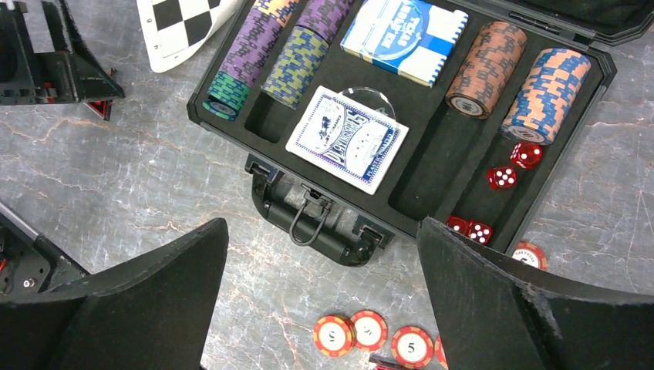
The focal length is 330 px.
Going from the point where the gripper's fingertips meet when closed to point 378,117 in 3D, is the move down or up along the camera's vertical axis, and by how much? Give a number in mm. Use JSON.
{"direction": "up", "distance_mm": 75}

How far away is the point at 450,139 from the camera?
0.302 metres

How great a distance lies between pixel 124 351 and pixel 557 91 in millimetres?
305

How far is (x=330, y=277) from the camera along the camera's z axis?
34.7 cm

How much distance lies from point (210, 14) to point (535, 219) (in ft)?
1.391

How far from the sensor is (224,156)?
0.385 meters

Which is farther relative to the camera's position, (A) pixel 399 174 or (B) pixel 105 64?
(B) pixel 105 64

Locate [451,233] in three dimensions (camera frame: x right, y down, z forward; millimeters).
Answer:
(44, 17, 117)

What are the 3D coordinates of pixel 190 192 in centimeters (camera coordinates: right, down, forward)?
(-15.8, 0.7, 39.0)

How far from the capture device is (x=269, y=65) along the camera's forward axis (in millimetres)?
323

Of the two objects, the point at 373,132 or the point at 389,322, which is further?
the point at 389,322

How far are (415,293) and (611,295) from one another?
27.9cm

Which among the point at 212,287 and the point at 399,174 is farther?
the point at 399,174

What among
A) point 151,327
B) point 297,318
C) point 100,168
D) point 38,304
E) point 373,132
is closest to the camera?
point 38,304

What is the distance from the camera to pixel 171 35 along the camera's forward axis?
41.3 centimetres

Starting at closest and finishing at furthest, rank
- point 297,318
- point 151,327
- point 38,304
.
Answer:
point 38,304 < point 151,327 < point 297,318

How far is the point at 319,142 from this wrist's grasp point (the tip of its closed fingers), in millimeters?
160

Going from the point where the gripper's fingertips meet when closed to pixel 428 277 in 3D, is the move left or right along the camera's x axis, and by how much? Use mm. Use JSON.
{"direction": "right", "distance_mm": 43}

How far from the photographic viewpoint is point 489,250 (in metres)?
0.104

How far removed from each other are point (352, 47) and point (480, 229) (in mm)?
193

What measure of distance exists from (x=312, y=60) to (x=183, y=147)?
196 mm

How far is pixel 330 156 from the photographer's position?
0.296 m

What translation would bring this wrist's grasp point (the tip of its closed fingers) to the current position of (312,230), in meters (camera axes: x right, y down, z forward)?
(-0.011, 0.027, 0.182)

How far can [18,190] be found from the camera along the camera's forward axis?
0.447 metres

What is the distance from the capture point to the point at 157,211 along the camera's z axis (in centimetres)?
39.8

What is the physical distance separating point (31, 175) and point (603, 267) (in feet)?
2.189

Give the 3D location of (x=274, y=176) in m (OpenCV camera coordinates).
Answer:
(-0.048, -0.009, 0.318)
